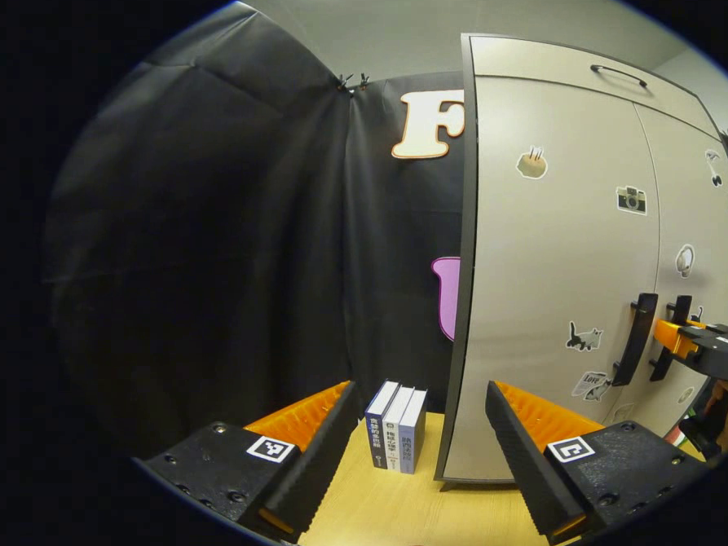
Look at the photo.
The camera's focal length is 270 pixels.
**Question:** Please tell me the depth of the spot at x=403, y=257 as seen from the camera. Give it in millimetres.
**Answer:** 764 millimetres

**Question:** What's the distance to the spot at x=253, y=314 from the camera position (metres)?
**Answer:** 0.518 metres

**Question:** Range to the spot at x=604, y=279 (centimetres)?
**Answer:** 20.5 centimetres

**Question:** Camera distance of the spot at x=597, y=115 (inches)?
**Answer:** 6.7 inches

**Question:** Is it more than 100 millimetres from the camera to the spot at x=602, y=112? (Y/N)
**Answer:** Y

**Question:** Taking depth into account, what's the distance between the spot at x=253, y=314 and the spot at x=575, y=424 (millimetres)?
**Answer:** 559 millimetres

